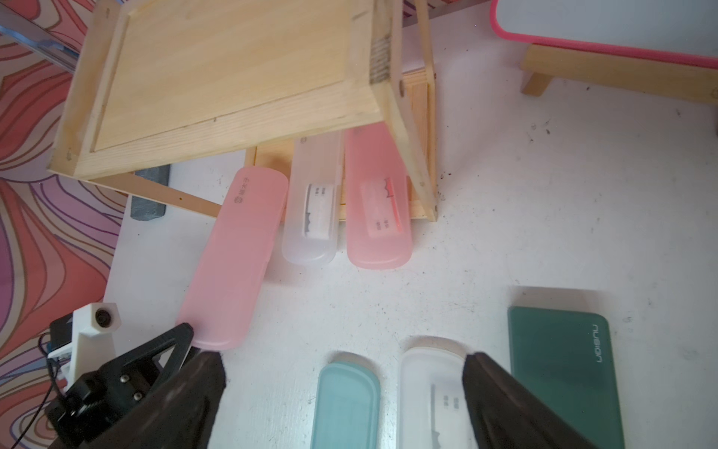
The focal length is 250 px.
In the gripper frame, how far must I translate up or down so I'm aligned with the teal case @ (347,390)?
0.202 metres down in the wrist view.
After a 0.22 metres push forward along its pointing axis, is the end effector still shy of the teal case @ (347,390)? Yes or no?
no
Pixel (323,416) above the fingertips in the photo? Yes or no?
No.
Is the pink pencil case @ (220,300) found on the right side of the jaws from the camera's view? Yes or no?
no
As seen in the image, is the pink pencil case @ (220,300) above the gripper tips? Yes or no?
Yes.
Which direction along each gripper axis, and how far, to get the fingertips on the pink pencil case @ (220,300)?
Shift 0.138 metres left, 0.102 metres down and 0.145 metres forward.
